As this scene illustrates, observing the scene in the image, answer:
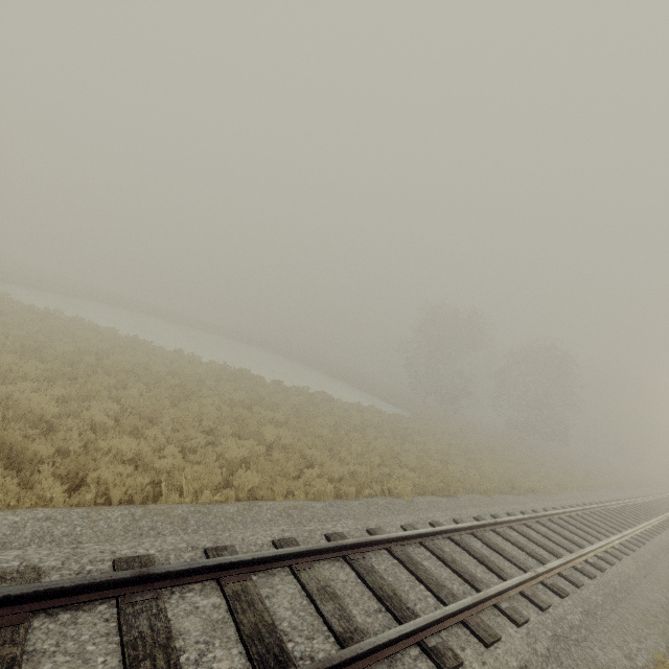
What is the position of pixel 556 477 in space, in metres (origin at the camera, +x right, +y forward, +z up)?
(14.29, 21.52, -9.18)

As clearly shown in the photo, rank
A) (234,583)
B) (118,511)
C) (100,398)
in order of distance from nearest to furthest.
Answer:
1. (234,583)
2. (118,511)
3. (100,398)

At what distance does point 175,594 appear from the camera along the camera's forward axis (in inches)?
148

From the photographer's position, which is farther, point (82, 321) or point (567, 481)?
point (567, 481)

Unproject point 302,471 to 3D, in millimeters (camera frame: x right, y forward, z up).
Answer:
(-933, 9789, -4023)

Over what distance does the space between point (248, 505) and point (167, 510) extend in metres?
1.48

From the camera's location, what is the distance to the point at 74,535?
14.0 feet

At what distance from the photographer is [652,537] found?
13.9m

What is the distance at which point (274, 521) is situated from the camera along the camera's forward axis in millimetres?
6090

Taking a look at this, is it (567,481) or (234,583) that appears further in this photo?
(567,481)

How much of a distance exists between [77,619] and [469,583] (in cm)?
583

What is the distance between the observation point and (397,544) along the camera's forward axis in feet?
20.7

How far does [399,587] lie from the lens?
17.1 feet

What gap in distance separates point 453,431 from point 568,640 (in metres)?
22.7

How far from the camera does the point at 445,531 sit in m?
7.42

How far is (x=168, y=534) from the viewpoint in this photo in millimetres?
4844

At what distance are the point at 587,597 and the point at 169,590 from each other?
833cm

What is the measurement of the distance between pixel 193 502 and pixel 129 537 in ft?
5.10

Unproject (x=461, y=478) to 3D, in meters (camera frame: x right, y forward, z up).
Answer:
(5.28, 13.91, -5.98)

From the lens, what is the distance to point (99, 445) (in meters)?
6.63

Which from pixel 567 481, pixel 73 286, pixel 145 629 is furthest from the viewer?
pixel 73 286

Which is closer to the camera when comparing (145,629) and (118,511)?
(145,629)
